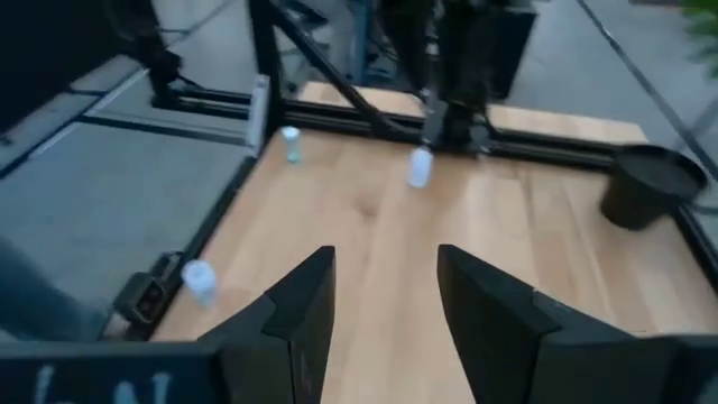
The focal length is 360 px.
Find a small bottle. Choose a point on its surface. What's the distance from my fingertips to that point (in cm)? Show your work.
Where the fingertips would meet: at (392, 260), depth: about 10.9 cm
Small bottle: at (290, 132), depth: about 63.5 cm
Ahead = object depth - fingertip depth = 63.5 - 10.9 = 52.6 cm
Right of the fingertips: about -12.9 cm
Down from the fingertips: about -13.4 cm
Straight-line distance = sqrt(ahead^2 + right^2 + down^2) = sqrt(52.6^2 + (-12.9)^2 + (-13.4)^2) = 55.8 cm
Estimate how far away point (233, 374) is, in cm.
3.8
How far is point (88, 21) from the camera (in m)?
2.570
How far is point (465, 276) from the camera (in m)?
0.089
